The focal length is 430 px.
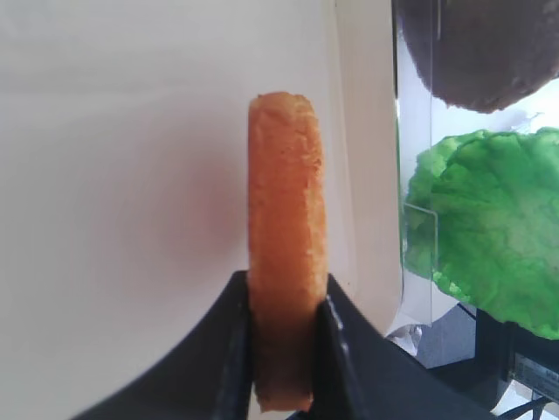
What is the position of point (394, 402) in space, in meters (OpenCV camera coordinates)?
(0.016, 0.030, 0.061)

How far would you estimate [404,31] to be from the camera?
0.664 ft

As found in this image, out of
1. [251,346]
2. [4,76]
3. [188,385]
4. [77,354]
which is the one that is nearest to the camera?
[188,385]

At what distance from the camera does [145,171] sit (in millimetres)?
155

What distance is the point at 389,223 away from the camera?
22.1 cm

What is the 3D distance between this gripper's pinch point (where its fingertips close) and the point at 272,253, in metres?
0.033

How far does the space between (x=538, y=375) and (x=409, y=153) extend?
0.314 metres

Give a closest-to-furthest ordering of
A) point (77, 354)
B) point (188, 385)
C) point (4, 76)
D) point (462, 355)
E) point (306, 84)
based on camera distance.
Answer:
1. point (188, 385)
2. point (4, 76)
3. point (77, 354)
4. point (306, 84)
5. point (462, 355)

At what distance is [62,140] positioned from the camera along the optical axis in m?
0.136

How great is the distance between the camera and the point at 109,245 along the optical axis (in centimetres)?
15.4

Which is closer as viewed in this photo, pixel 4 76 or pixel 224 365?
pixel 224 365

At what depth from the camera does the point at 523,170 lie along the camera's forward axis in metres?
0.209

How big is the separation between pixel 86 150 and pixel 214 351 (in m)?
0.092

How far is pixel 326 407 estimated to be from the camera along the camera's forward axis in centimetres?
9.1

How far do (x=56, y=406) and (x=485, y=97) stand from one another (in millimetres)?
205

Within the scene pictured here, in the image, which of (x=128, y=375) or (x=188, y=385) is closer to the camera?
(x=188, y=385)

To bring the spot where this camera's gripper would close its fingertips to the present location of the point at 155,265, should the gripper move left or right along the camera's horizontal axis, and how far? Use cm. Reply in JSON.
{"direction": "left", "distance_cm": 5.0}

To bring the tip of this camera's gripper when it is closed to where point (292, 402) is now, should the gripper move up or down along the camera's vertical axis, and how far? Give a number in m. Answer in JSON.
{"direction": "down", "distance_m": 0.021}

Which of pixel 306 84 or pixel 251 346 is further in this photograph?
pixel 306 84

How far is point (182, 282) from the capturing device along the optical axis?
0.177 m

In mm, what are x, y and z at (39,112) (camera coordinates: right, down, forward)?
(-73, -24, 130)

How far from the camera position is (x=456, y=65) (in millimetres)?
185

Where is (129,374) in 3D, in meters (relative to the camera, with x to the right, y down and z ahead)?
(-0.061, 0.074, 0.174)

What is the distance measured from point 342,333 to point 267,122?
0.162 ft

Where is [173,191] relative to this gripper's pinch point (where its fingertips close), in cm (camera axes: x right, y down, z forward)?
(-4.2, -2.8, 4.2)

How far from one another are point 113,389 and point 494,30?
0.203 metres

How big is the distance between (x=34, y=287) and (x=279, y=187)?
0.100 meters
